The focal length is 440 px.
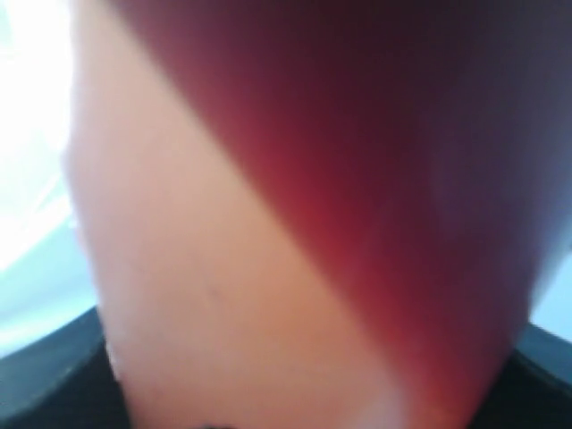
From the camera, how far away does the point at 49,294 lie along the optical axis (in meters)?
0.520
